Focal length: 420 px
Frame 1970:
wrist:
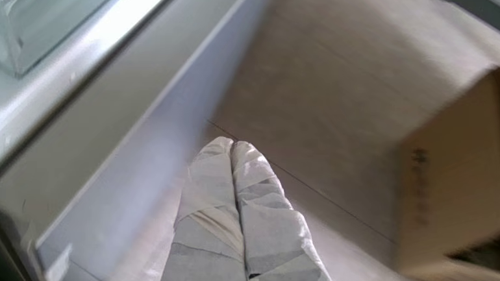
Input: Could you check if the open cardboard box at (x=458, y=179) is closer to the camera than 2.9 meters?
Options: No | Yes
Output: Yes
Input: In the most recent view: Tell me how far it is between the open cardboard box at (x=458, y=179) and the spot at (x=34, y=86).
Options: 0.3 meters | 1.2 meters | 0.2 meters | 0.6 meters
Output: 1.2 meters
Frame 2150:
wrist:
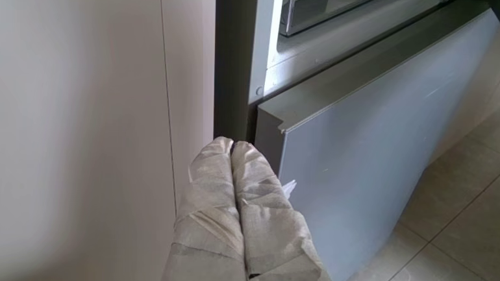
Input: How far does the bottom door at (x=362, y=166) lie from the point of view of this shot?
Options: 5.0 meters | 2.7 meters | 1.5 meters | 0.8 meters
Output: 0.8 meters
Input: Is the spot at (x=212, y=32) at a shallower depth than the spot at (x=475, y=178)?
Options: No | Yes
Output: Yes
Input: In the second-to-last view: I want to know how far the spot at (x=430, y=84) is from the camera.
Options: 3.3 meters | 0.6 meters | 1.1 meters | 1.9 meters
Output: 1.9 meters
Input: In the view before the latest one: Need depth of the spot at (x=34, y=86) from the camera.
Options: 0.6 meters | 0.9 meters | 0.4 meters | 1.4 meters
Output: 0.4 meters
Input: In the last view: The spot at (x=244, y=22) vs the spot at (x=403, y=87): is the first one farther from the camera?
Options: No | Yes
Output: No
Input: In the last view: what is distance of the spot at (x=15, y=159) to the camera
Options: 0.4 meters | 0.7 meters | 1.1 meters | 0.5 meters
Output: 0.4 meters
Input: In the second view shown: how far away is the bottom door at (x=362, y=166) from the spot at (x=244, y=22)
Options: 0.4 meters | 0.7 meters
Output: 0.4 meters
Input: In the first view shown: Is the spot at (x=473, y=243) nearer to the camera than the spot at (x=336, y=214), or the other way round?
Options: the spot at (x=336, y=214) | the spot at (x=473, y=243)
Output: the spot at (x=473, y=243)
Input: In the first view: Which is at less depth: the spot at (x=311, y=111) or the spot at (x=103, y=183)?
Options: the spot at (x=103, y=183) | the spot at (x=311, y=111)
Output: the spot at (x=103, y=183)
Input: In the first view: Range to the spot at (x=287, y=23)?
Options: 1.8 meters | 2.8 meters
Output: 1.8 meters
